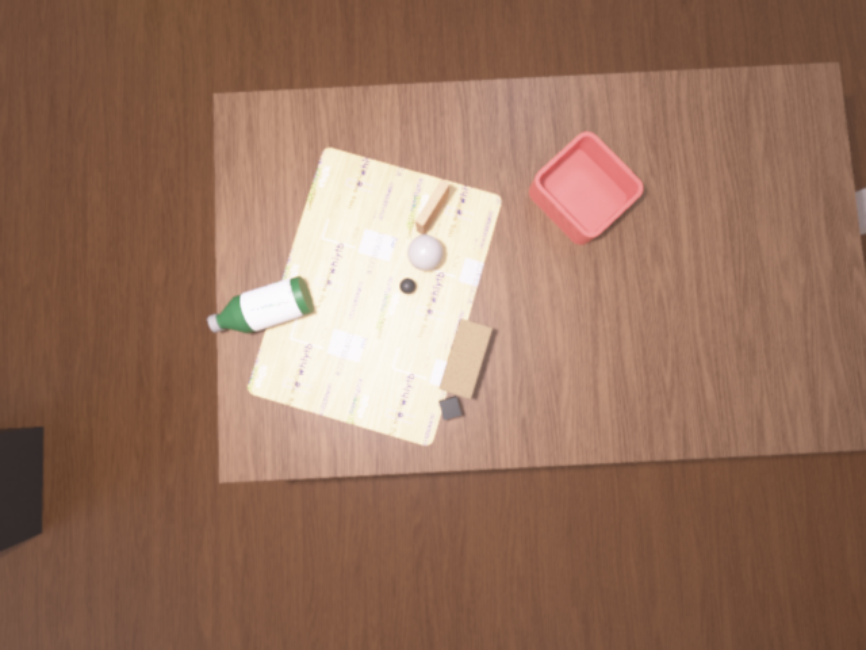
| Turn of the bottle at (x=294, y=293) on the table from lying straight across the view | 18° |
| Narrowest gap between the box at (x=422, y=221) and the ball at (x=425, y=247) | 7 millimeters |
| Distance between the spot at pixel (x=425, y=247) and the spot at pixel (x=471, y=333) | 163 millimeters |
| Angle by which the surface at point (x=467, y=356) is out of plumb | 90° |
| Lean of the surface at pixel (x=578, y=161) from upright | 90° |
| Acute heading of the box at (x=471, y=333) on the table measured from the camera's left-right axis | 72° |
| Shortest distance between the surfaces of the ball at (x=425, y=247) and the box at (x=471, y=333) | 98 millimeters |
